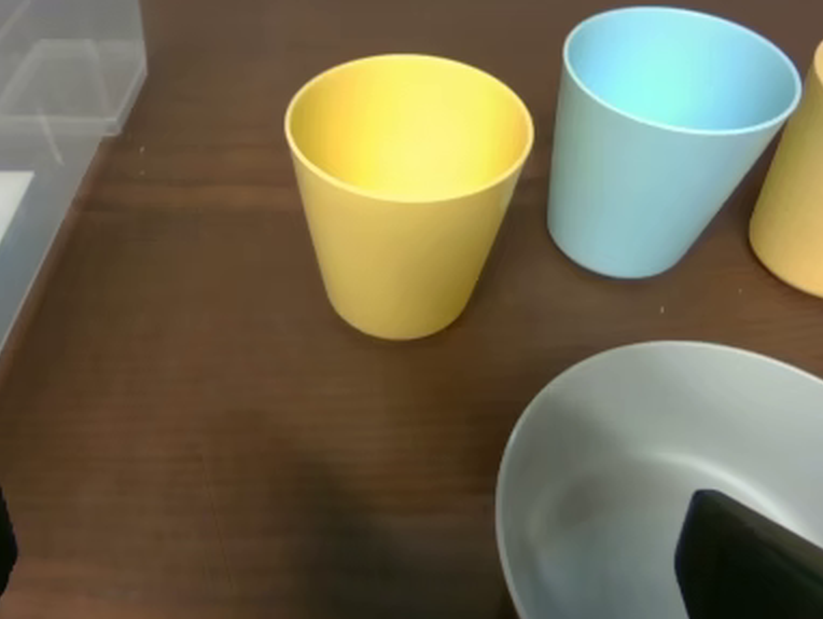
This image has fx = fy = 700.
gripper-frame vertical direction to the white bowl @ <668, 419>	Down.
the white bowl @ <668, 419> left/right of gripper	Right.
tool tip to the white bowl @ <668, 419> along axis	10.9 cm.
